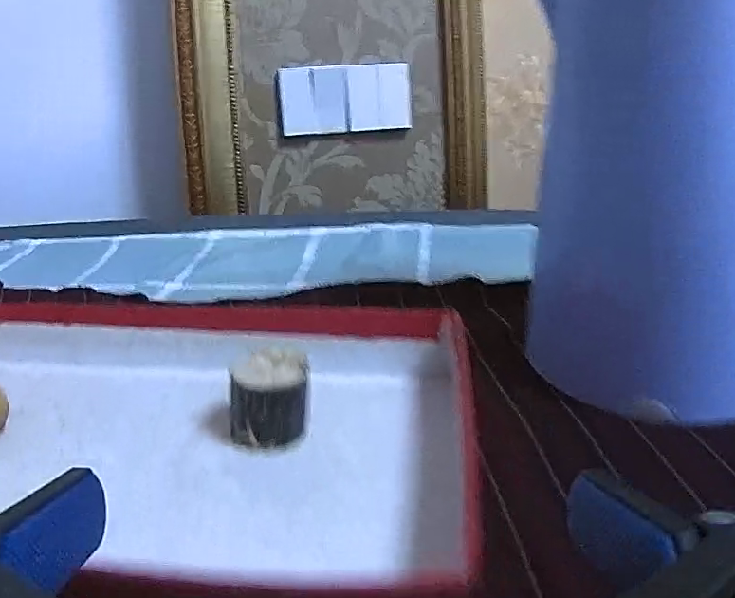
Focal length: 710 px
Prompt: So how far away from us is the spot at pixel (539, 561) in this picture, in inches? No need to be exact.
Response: 9 in.

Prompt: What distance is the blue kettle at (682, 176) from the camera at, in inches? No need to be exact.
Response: Roughly 11 in.

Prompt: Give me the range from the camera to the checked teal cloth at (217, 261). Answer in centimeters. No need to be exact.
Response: It's roughly 55 cm from the lens.

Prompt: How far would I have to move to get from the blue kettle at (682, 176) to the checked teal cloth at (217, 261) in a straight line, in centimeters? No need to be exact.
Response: They're about 38 cm apart.

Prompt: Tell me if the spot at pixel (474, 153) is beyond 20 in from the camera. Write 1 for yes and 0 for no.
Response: 1

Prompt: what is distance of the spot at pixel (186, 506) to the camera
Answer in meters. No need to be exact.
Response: I'd say 0.25 m.

